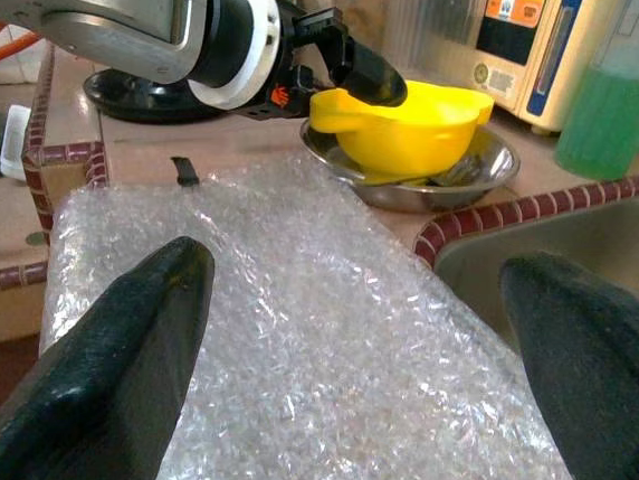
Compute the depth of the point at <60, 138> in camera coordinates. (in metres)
0.377 metres, roughly.
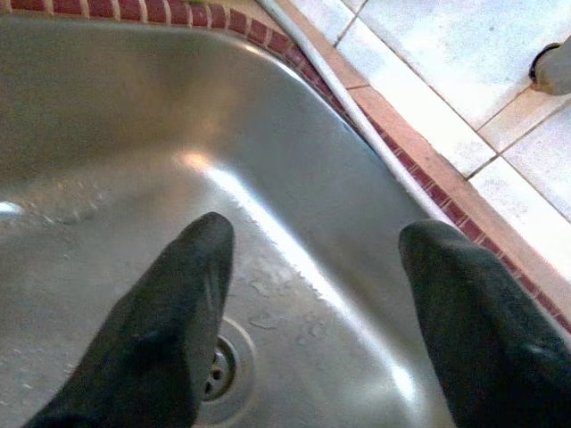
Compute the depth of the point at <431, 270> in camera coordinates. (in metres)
0.082 metres, roughly.
